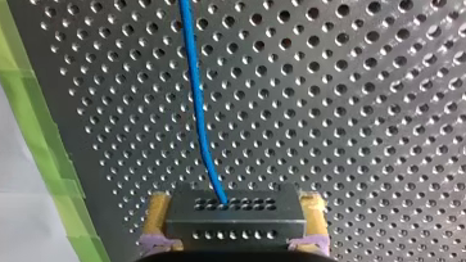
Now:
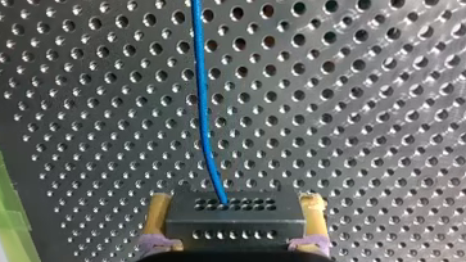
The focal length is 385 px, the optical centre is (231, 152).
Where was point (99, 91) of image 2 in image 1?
[148, 66]
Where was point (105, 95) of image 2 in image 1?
[154, 69]
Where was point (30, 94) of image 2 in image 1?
[84, 70]
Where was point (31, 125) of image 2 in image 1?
[85, 99]
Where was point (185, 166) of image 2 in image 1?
[228, 136]
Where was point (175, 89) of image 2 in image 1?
[219, 62]
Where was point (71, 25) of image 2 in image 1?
[122, 2]
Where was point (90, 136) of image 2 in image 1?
[140, 109]
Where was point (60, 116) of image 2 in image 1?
[112, 90]
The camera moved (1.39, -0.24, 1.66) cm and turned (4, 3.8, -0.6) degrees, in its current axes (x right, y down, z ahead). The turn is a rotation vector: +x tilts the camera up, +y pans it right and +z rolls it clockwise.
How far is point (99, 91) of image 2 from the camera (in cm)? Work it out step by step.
Match in image 1: (148, 66)
Lens distortion: small
With the camera's turn undone = (148, 66) rotated by (-4, -3.8, 0.6) degrees = (123, 92)
Disparity in x = 123 - 99 = 24 px
Pixels from centre = 123 - 231 = -108 px
Depth = (focal length * move right - pixels from centre * move ahead) / disparity = (385 * 1.39 - (-108) * 1.66) / 24 = (535.15 - (-179.28)) / 24 = 714.43 / 24 = 29.8 cm
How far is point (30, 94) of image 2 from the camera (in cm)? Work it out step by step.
Match in image 1: (84, 70)
Lens distortion: small
With the camera's turn undone = (84, 70) rotated by (-4, -3.8, 0.6) degrees = (57, 94)
Disparity in x = 57 - 30 = 27 px
Pixels from centre = 57 - 231 = -174 px
Depth = (focal length * move right - pixels from centre * move ahead) / disparity = (385 * 1.39 - (-174) * 1.66) / 27 = (535.15 - (-288.84)) / 27 = 823.99 / 27 = 30.5 cm
